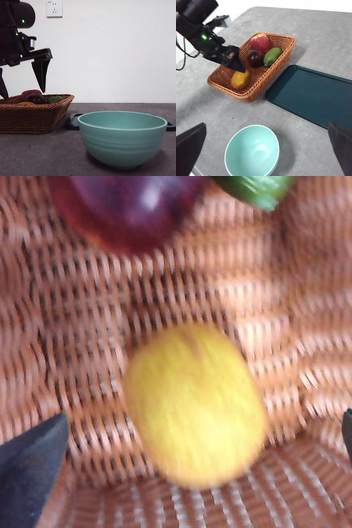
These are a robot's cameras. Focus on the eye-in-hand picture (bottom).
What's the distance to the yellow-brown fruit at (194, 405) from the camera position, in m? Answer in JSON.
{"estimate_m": 0.149}
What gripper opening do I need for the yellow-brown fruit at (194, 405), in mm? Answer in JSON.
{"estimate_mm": 54}
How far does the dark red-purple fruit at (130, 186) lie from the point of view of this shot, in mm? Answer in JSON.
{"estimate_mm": 130}
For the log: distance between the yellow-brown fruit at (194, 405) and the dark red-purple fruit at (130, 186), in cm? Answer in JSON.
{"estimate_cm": 8.5}
